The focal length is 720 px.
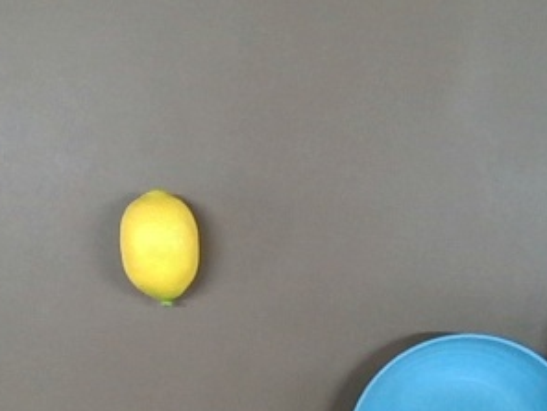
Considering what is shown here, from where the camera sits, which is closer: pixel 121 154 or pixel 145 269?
pixel 145 269

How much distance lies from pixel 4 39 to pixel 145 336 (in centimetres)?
28.3

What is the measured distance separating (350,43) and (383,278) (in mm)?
202

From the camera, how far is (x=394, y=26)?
2.070 ft

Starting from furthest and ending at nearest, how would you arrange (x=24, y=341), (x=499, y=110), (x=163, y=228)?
(x=499, y=110) → (x=24, y=341) → (x=163, y=228)

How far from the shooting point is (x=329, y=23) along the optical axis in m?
0.626

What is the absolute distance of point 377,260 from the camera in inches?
24.51

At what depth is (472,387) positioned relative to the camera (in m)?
0.614

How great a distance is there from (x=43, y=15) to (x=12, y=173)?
0.455 feet

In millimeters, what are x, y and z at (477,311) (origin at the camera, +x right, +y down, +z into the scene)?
(171, 90, 627)

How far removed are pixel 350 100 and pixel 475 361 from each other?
0.241m

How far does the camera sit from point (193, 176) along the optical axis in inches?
24.09

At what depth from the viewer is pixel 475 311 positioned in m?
0.627

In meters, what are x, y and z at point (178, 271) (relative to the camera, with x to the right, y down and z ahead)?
(-0.076, 0.052, 0.561)

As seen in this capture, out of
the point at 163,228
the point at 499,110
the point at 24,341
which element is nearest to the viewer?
the point at 163,228

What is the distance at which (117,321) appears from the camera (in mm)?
602

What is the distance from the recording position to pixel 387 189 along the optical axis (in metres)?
0.625

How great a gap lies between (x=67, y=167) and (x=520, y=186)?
385 mm

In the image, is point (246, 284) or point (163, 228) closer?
point (163, 228)

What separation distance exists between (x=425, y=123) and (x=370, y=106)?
0.049 meters

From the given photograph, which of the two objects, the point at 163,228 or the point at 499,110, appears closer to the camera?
the point at 163,228

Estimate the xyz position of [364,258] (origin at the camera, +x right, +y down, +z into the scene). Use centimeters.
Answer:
(7.6, 4.5, 62.2)

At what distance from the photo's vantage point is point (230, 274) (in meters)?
0.612
